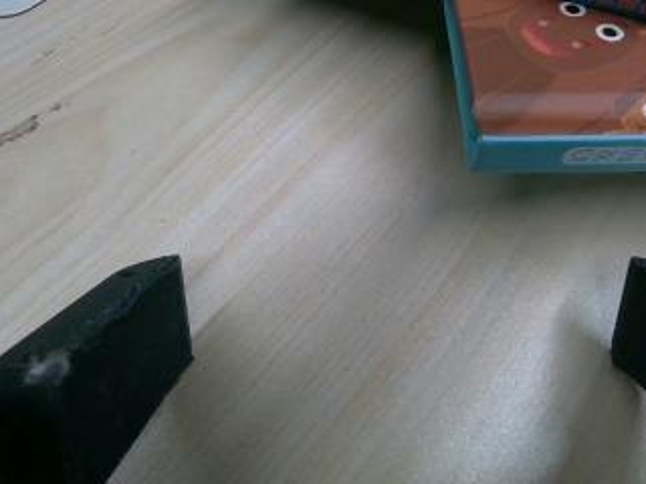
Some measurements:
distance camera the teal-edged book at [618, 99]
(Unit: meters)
0.078 meters
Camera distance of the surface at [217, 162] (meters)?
0.123 meters
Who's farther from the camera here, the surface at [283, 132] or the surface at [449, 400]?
The surface at [283, 132]
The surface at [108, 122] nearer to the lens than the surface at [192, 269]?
No
